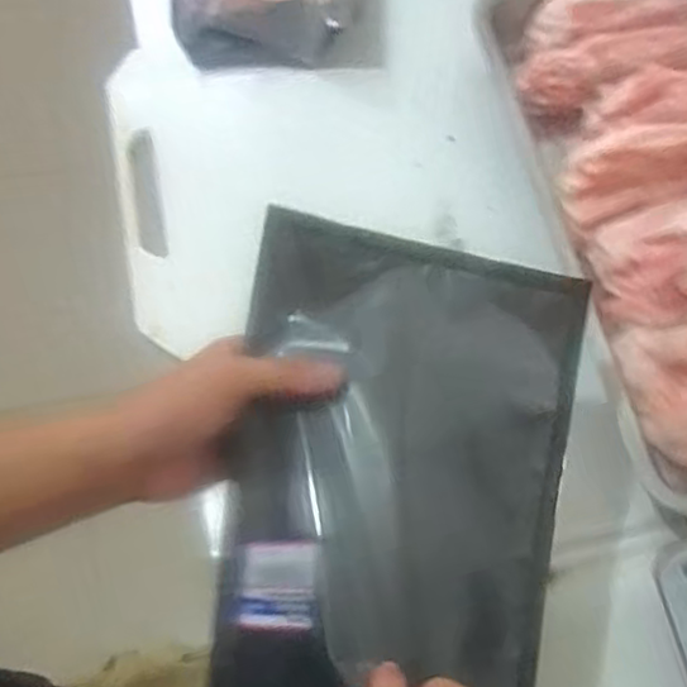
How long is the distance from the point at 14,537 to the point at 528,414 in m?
0.295

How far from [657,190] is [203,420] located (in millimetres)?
399

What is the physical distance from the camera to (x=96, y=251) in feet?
7.286

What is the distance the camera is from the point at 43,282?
88.21 inches

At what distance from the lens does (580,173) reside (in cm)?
65.1

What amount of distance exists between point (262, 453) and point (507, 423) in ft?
0.479

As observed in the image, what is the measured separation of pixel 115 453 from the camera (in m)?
0.467

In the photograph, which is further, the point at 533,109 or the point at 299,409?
the point at 533,109

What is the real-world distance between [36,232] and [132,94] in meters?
1.486

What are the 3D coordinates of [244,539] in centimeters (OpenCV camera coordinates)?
(-5.4, 11.3, 47.7)

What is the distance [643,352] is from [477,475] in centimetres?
17.9

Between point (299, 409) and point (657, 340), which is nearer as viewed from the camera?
point (299, 409)

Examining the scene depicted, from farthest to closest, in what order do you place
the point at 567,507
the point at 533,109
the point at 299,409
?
the point at 533,109 → the point at 567,507 → the point at 299,409

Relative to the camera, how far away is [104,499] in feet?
1.561

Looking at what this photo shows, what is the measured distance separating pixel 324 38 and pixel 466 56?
0.124 meters

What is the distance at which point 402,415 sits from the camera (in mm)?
500

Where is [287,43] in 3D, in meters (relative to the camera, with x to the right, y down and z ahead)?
(-0.041, -0.257, 0.794)

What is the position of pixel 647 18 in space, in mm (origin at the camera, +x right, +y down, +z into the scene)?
(262, -274, 721)

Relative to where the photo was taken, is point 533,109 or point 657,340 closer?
point 657,340

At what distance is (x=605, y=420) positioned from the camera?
59.0 centimetres

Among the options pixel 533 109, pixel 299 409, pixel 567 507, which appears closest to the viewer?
pixel 299 409

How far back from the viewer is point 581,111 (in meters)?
0.724

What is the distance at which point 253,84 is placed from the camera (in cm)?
79.7
